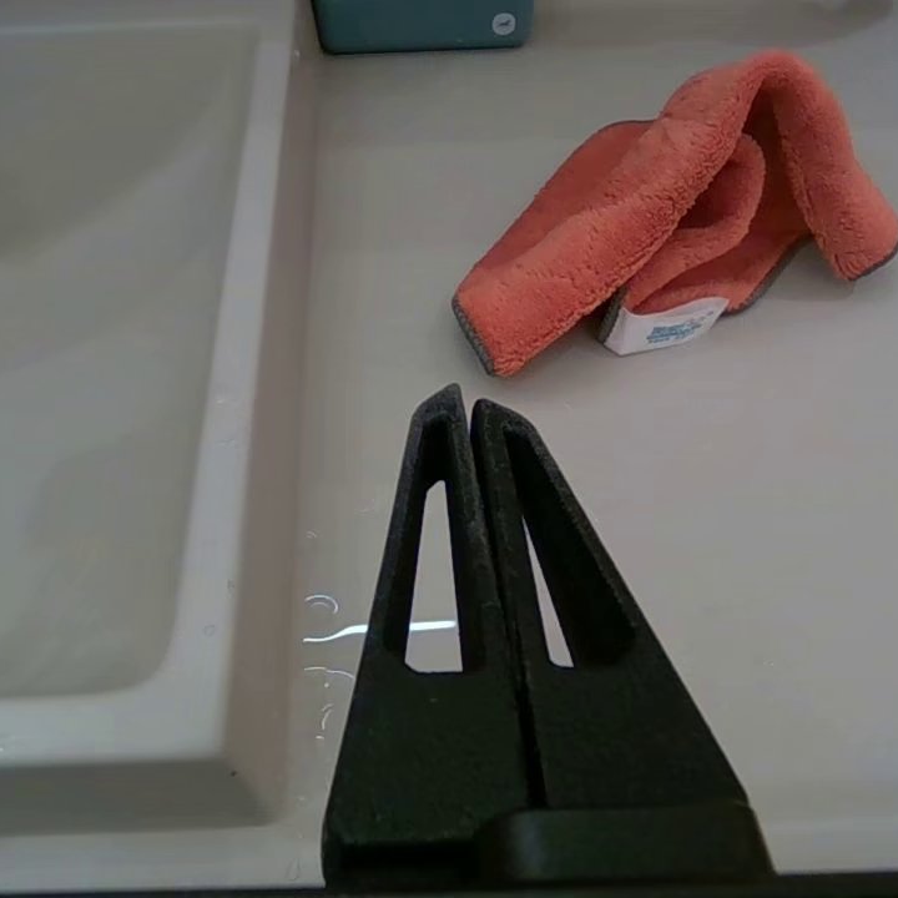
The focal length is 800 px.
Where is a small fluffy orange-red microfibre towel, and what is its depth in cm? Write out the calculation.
Position in the image: (677, 207)
Endpoints: (465, 277), (852, 151)
Size in the image = sqrt((852 - 465)**2 + (277 - 151)**2) = 407 px
Physical size ~ 15.1 cm
Distance from the camera = focal length * physical size / size in the image = 800 * 15.1 / 407 = 29.7 cm
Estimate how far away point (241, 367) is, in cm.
23.3
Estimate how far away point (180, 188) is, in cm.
41.3
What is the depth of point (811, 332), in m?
0.331
